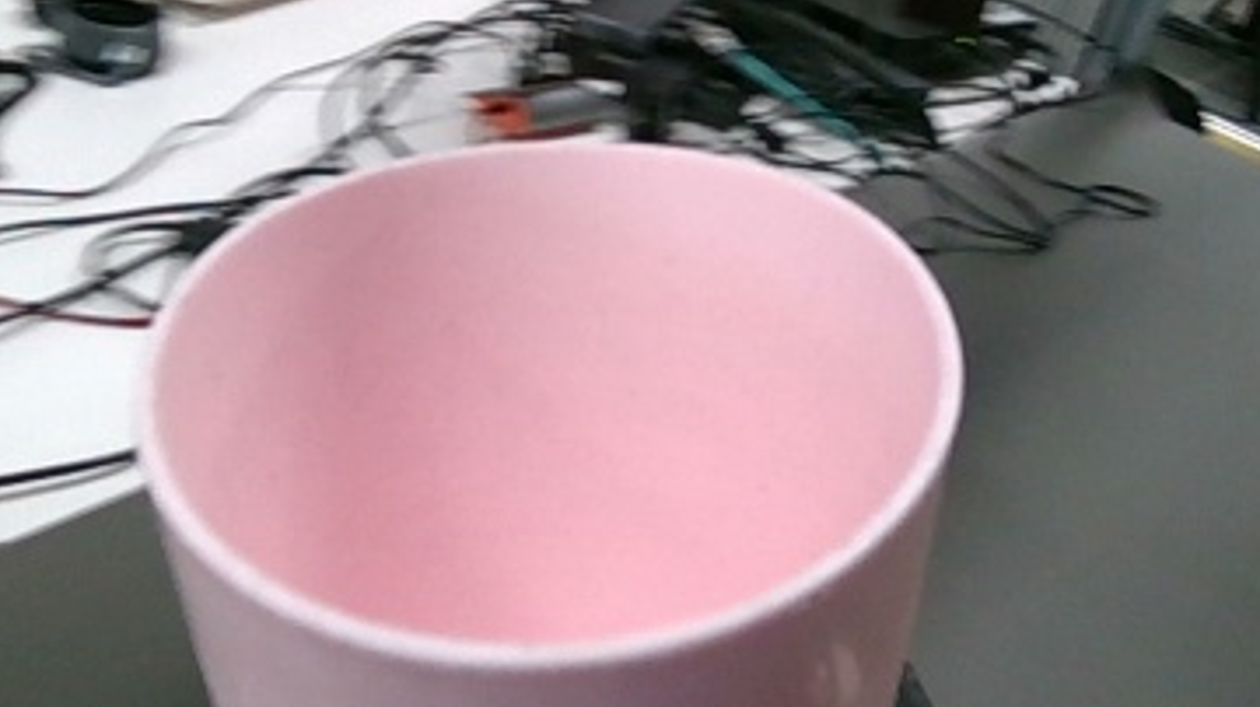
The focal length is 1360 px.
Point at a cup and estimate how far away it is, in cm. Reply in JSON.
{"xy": [554, 572], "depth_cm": 16.2}
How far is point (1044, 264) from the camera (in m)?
0.98
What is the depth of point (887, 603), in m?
0.10
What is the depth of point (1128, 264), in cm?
101.7
